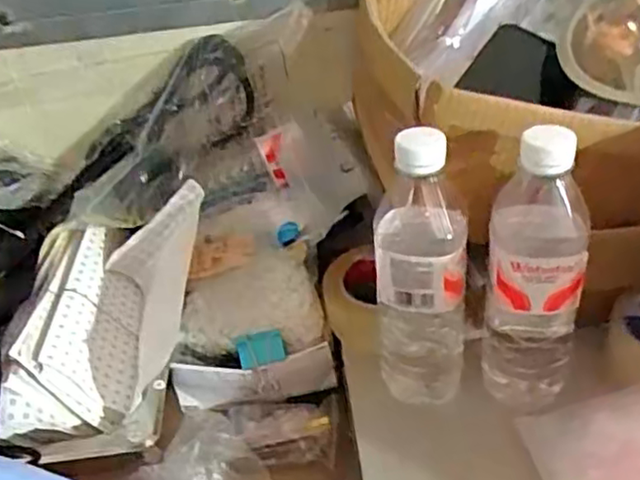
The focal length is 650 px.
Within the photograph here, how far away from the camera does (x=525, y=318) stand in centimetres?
46.1

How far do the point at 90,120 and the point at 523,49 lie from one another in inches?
18.61

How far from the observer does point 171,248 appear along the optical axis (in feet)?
2.272

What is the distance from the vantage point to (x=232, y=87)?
67.2cm

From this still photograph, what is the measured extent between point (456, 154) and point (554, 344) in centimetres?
15.9

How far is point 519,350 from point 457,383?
58 millimetres

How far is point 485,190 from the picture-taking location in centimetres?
48.4

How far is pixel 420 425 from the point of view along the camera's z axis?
0.521 meters

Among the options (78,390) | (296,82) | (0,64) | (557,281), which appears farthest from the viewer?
(296,82)

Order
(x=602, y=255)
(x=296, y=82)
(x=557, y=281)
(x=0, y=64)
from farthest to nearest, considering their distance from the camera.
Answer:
1. (x=296, y=82)
2. (x=0, y=64)
3. (x=602, y=255)
4. (x=557, y=281)

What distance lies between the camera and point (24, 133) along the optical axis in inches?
29.67

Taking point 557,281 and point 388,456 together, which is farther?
point 388,456

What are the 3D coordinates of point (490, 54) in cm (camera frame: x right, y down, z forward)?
(14.8, -16.2, 56.7)

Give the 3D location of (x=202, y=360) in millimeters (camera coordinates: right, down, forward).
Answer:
(-111, 114, 613)

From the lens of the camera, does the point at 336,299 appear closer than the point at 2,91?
Yes

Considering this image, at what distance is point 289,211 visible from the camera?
71.8 cm

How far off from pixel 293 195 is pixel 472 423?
1.062 feet

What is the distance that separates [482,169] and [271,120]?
0.309 meters

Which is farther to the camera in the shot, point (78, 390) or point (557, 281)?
point (78, 390)

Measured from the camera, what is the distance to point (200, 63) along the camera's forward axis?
27.08 inches

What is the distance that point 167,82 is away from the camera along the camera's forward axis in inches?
28.33

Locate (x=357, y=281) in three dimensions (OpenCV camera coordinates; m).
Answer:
(0.037, 0.041, 0.636)

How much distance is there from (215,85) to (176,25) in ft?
0.377
